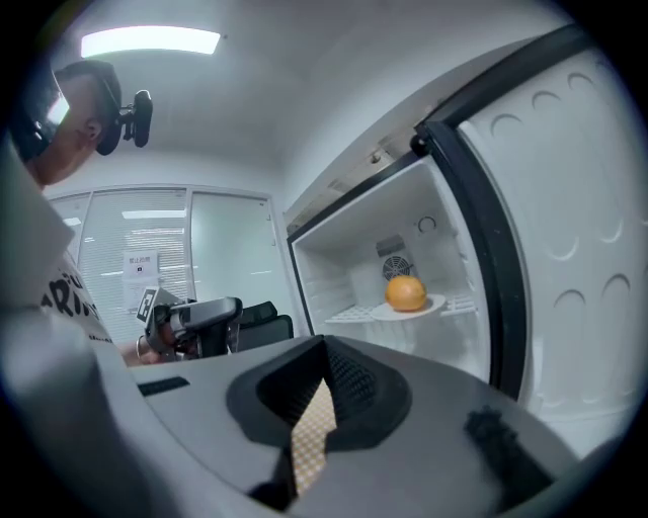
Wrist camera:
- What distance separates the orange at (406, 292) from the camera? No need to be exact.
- roughly 25 centimetres
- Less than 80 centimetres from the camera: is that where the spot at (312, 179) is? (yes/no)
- no
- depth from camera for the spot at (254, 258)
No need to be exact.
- roughly 149 centimetres
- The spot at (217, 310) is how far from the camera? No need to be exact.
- roughly 16 centimetres
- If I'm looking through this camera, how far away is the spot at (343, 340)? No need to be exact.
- roughly 10 centimetres
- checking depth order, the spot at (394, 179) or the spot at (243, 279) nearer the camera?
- the spot at (394, 179)
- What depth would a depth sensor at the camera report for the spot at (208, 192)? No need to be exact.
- roughly 126 centimetres
